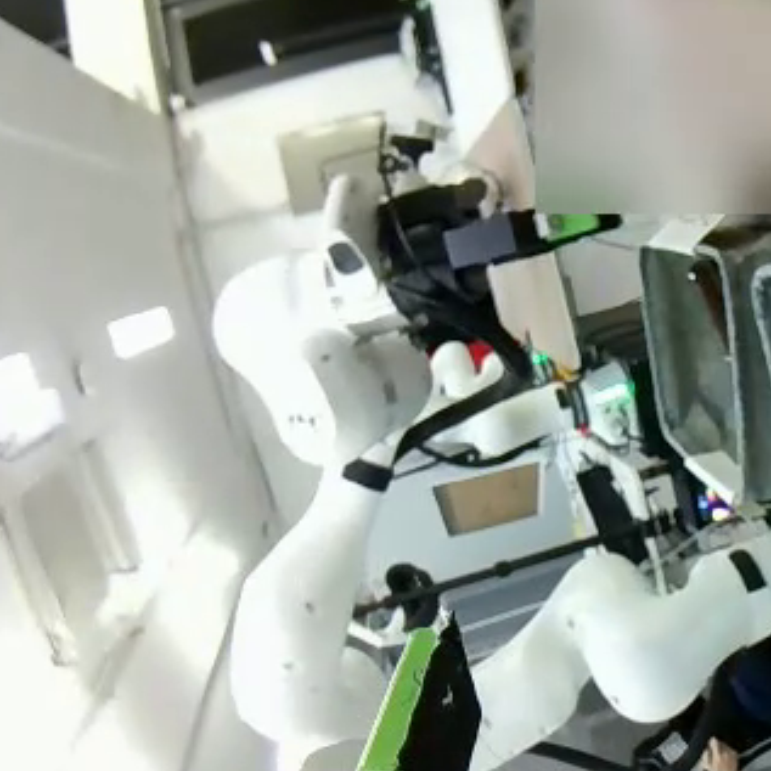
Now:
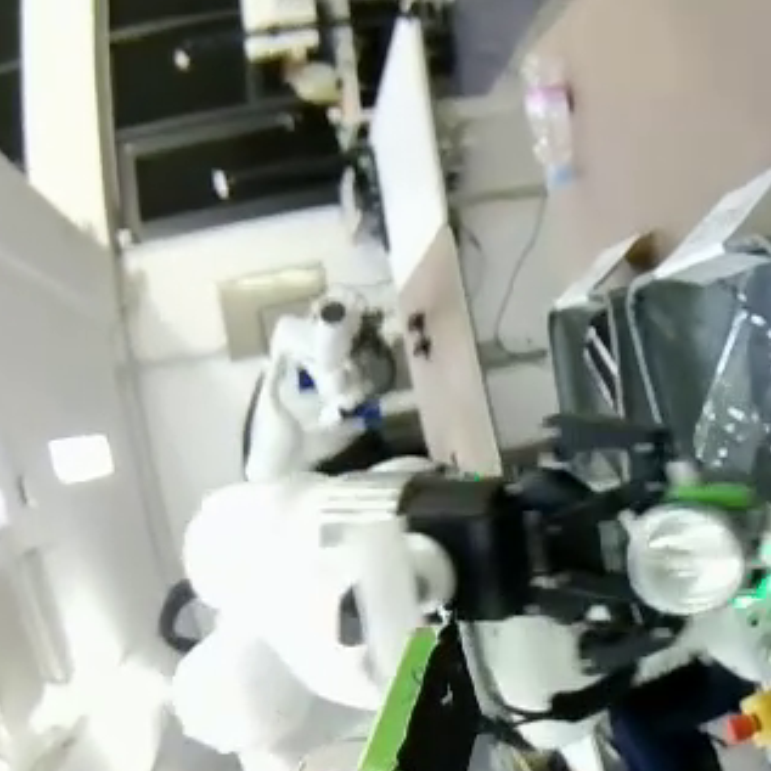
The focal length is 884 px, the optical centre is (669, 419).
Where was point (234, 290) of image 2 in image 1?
[294, 144]
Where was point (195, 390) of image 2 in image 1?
[259, 246]
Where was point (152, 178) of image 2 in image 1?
[202, 39]
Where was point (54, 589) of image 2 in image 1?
[116, 476]
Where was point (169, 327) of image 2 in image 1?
[228, 185]
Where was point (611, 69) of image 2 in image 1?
out of view
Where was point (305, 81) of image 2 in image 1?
out of view
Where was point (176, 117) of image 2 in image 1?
out of view
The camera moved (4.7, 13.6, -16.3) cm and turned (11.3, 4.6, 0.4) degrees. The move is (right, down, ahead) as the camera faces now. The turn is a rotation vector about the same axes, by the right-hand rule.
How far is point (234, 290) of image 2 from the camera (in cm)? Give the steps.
Same point in image 1: (294, 144)
Lens distortion: too large to triangulate
Depth by eye ≈ 510.6 cm
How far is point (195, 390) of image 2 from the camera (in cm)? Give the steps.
Same point in image 1: (259, 246)
Lens distortion: too large to triangulate
Depth by eye ≈ 508.4 cm
